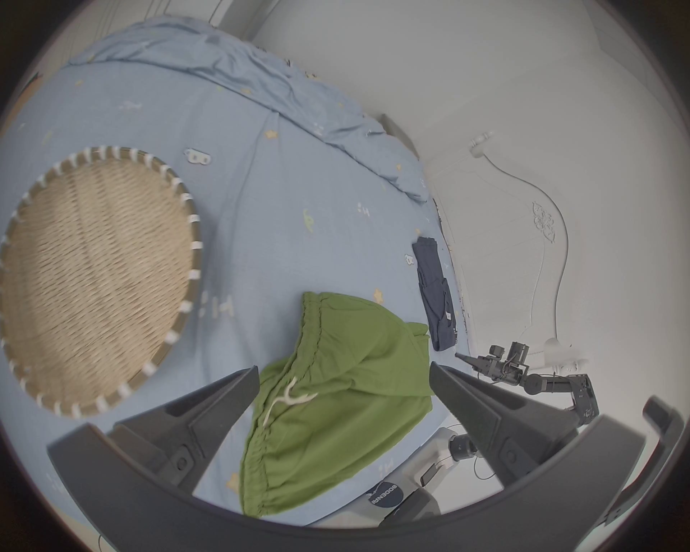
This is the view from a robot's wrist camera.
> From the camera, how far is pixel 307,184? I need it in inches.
15.0
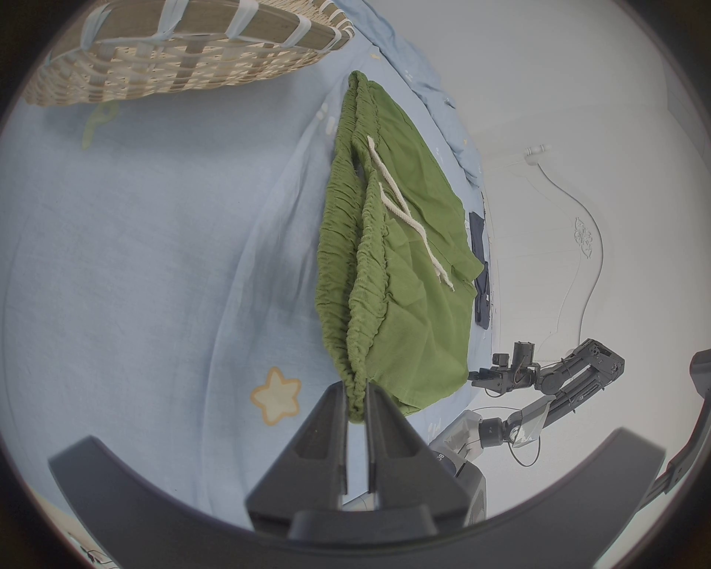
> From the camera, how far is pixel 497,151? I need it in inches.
41.8
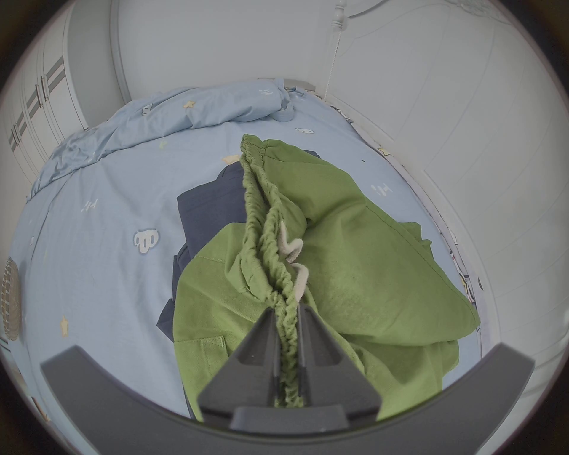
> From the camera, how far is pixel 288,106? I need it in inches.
15.5
